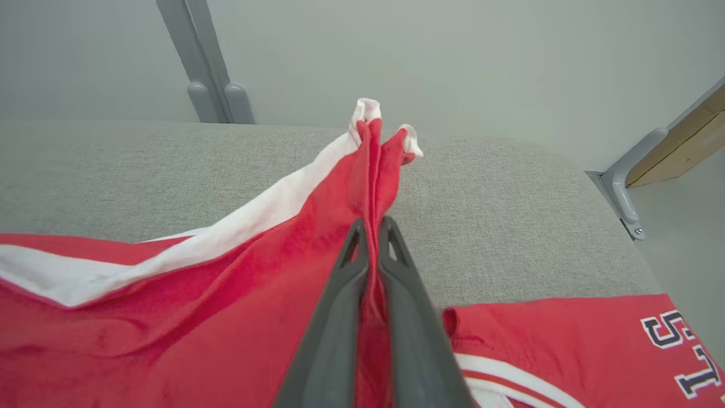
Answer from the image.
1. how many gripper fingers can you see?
two fingers
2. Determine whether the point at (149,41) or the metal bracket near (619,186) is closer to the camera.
point at (149,41)
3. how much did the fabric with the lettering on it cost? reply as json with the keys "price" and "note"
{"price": null, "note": "can't tell the price from a photo"}
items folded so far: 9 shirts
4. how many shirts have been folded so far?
9 shirts have been folded so far.
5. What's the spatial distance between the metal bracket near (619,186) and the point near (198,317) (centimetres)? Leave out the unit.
97
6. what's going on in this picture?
a dark gripper is pinching some red and white fabric above a grey padded surface, with a pale wall behind it.
